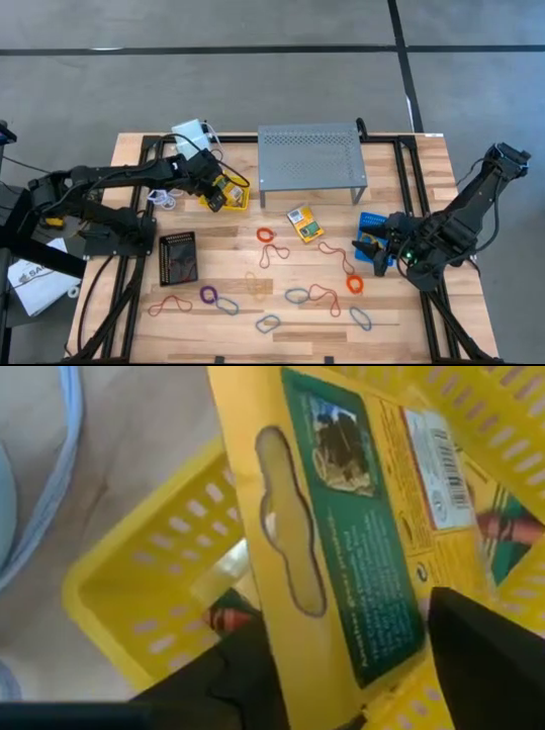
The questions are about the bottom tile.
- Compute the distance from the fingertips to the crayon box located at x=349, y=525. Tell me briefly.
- About 3 centimeters from the crayon box located at x=349, y=525.
